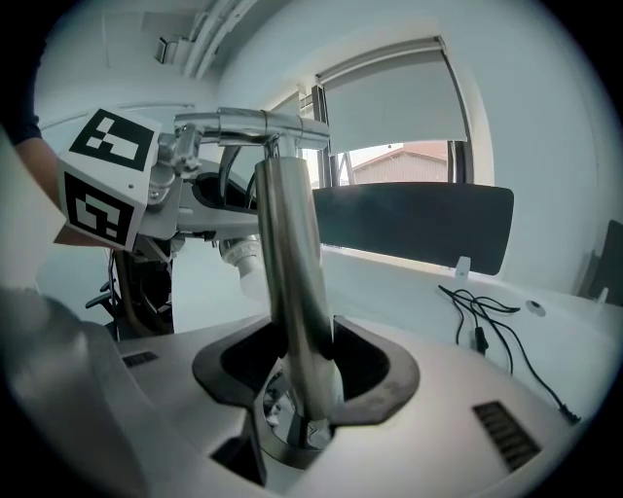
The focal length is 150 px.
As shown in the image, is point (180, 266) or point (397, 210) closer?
point (397, 210)

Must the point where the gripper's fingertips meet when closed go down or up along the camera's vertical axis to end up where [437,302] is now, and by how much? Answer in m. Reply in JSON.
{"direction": "down", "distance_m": 0.068}

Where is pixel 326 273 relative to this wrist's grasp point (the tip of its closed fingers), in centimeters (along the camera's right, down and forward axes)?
(5.5, 2.9, 32.9)

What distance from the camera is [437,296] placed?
267mm

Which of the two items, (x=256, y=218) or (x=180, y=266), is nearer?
(x=256, y=218)

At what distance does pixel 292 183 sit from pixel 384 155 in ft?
3.604

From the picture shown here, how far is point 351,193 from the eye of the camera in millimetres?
486

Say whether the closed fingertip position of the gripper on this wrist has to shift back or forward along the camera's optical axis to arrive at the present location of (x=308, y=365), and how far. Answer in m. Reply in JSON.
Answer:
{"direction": "back", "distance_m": 0.030}

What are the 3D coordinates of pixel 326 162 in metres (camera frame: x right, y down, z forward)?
(0.097, -0.507, 0.814)

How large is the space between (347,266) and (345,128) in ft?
2.441

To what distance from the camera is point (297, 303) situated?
70 mm

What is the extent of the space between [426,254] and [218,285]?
2.095ft

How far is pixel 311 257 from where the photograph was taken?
0.237 feet

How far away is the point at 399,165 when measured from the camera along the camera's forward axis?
0.806 metres

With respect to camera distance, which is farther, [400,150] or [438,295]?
[400,150]

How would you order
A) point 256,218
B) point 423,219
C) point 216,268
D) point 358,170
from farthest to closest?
point 358,170
point 216,268
point 423,219
point 256,218

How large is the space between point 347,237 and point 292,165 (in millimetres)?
511

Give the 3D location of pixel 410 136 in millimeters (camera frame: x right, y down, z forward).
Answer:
(450, -498, 494)

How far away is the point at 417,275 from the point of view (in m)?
0.364

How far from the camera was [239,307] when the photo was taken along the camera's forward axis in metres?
0.303

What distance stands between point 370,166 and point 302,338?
114.6 cm

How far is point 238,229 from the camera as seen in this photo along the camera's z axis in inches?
5.24

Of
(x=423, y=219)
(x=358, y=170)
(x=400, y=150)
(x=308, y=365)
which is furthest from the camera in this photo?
(x=358, y=170)

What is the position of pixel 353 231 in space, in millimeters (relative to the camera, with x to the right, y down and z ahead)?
(159, -58, 526)

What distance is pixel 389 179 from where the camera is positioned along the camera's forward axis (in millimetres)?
884

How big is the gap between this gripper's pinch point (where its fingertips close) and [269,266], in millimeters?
59

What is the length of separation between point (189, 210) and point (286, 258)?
104 mm
